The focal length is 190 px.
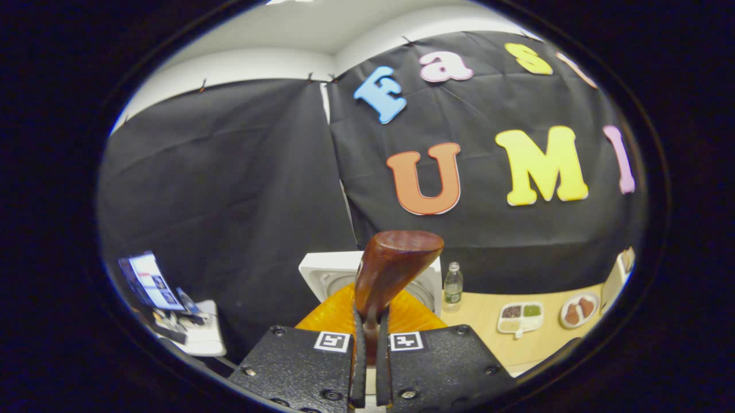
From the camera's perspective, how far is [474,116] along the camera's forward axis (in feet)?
1.807

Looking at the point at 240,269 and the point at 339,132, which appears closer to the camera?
the point at 240,269

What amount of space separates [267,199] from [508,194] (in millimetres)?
1108

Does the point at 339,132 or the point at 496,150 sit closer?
the point at 496,150

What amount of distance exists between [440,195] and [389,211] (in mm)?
260

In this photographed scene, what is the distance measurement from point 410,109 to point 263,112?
2.712ft

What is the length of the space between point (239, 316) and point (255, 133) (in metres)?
1.215

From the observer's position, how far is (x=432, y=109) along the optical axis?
2.102ft

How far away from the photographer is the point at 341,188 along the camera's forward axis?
101.6cm

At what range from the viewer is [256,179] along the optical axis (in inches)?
33.49

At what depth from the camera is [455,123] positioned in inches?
23.76

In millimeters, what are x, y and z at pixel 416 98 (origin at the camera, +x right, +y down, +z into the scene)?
(213, -572, 669)

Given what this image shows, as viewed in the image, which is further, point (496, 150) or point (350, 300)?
point (496, 150)

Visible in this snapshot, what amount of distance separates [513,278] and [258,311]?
1.319m

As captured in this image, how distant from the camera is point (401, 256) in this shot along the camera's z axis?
2.64 inches

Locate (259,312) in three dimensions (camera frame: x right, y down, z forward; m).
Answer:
(-0.652, 0.691, 0.793)

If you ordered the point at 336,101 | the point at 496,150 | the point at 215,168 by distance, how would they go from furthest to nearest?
the point at 336,101 > the point at 215,168 > the point at 496,150

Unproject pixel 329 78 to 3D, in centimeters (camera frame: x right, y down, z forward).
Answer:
(-27.5, -104.5, 94.1)

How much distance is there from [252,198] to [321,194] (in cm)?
39.0

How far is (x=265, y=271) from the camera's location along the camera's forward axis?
2.789 feet

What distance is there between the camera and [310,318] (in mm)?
87

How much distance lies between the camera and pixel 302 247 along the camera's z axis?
0.872 meters

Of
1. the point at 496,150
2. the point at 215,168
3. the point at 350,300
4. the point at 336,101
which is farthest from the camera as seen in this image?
the point at 336,101
